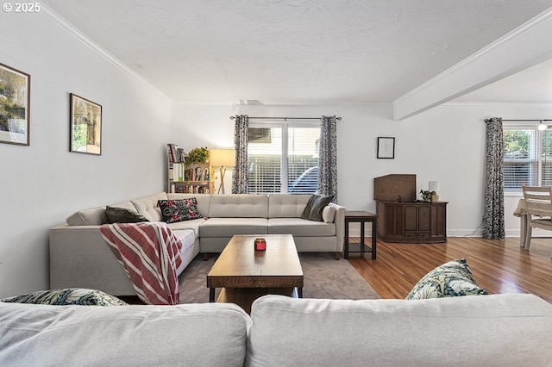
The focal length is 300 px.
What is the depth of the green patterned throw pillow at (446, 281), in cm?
99.7
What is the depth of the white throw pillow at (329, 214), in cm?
423.4
